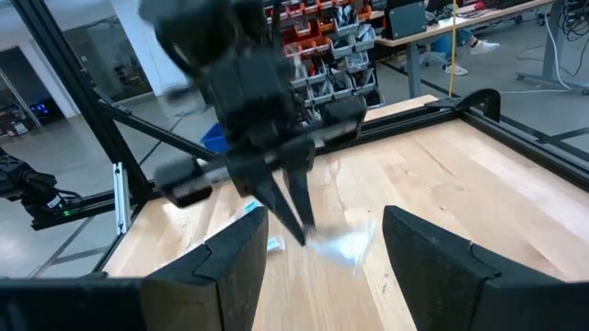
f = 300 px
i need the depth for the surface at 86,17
4.48 meters.
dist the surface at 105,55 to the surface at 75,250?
3.80 meters.
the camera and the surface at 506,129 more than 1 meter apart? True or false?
False.
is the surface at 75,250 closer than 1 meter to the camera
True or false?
False.
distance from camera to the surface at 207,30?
0.22 meters.
